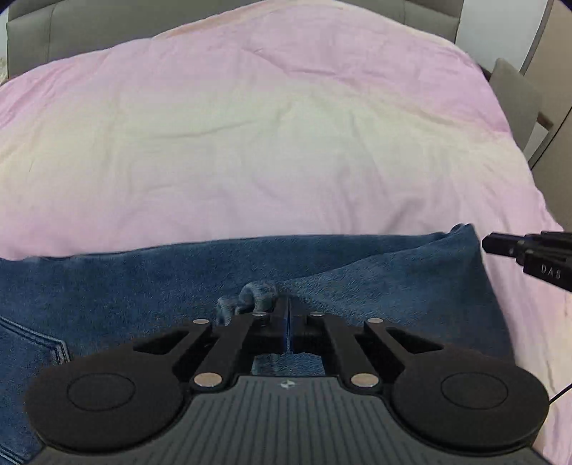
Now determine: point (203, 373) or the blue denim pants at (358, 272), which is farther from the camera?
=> The blue denim pants at (358, 272)
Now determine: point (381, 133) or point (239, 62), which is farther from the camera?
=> Point (239, 62)
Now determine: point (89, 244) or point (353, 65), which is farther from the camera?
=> Point (353, 65)
